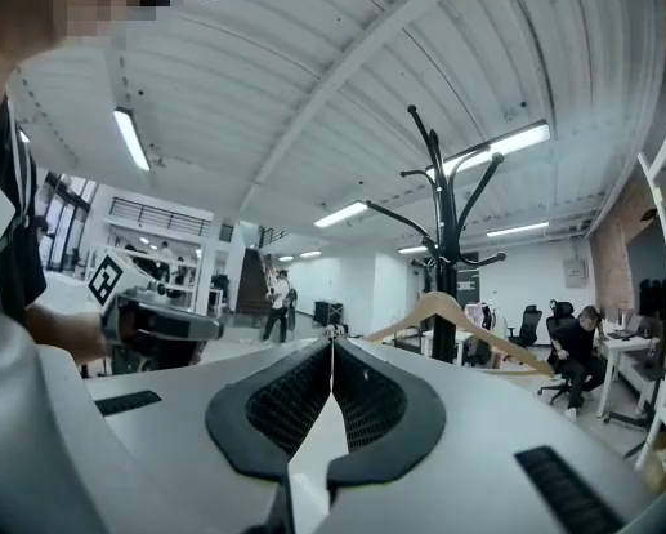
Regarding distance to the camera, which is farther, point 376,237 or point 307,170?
point 376,237

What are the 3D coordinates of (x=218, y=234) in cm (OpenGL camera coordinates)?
(-241.1, 65.1, -368.8)

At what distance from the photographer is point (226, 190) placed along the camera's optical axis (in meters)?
3.280

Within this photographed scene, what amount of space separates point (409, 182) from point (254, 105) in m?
2.237

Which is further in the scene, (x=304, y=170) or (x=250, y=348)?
(x=250, y=348)

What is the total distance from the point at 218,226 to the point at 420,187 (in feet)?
12.905

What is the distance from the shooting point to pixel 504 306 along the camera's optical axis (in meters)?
4.122

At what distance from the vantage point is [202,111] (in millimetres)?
1454

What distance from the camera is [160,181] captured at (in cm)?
284.6

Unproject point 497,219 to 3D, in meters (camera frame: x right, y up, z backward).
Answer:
(3.404, 0.884, -3.236)

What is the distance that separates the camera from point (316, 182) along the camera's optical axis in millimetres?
2831

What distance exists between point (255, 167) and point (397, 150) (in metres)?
2.002

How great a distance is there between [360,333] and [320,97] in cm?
483.6

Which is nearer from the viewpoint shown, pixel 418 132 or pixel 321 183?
pixel 418 132

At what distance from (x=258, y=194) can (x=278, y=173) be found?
0.904 m

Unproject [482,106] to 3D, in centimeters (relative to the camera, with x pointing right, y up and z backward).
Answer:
(135.5, 138.5, -113.2)

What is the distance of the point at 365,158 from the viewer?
2.159m

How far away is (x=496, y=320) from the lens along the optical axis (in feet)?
7.188

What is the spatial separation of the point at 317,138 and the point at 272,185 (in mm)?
1349

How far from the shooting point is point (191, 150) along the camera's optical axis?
2077mm

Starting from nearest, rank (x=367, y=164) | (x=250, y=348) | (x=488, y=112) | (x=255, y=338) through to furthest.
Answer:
1. (x=488, y=112)
2. (x=367, y=164)
3. (x=250, y=348)
4. (x=255, y=338)

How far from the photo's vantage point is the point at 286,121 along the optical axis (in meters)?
1.672

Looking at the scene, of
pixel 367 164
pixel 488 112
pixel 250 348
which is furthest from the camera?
pixel 250 348
